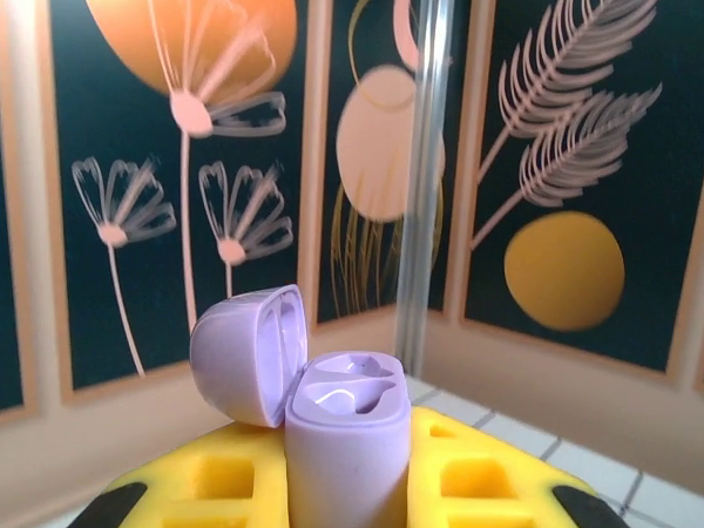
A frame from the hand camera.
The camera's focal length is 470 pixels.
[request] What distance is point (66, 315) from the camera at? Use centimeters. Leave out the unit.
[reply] 45.9
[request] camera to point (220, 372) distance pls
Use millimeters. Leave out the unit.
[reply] 73
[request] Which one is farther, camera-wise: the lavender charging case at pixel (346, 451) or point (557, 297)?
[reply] point (557, 297)
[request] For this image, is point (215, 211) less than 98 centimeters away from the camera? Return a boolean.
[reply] true
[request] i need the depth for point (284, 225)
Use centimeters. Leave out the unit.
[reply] 64.9
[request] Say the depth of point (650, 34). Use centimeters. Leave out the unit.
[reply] 60.6
